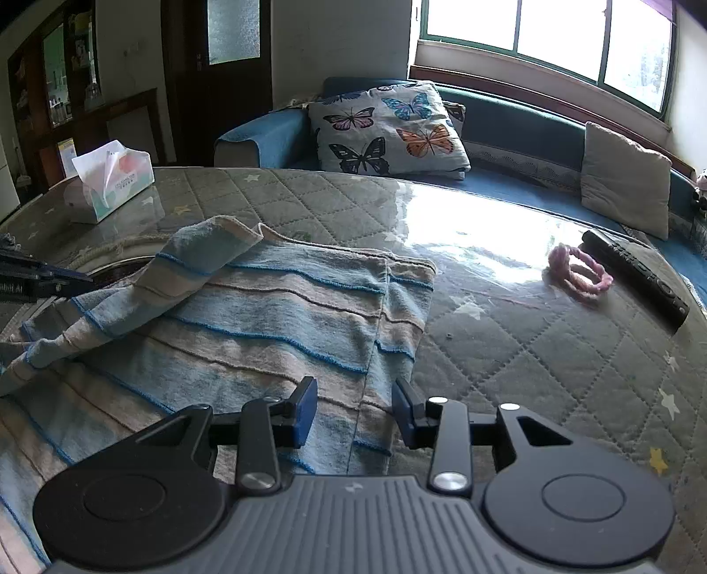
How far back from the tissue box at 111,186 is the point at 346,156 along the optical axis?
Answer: The point at 346,156 is farther by 0.89 metres.
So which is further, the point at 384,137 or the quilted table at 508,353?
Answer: That would be the point at 384,137.
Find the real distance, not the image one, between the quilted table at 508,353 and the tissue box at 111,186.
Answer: My estimate is 0.49 metres.
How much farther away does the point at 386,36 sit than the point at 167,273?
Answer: I'd say 1.11 metres.
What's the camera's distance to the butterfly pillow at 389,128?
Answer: It's about 1.22 metres away.
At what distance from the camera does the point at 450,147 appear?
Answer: The depth is 1.22 metres.
